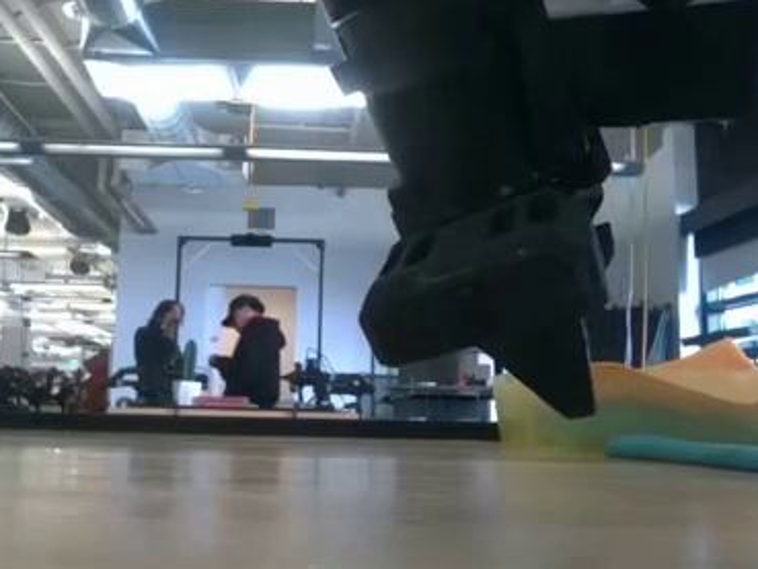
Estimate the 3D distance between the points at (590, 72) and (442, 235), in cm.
7.2
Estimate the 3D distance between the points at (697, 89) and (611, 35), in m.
0.027
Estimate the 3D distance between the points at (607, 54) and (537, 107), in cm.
2.1
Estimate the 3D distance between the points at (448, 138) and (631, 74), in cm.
5.0
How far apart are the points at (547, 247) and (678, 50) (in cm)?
8.1
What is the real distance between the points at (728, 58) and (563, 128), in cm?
4.2
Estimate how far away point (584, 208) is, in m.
0.144
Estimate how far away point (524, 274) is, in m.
0.142
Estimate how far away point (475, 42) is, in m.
0.186
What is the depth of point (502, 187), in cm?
16.6
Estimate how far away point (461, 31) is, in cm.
18.5
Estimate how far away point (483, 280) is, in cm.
14.6
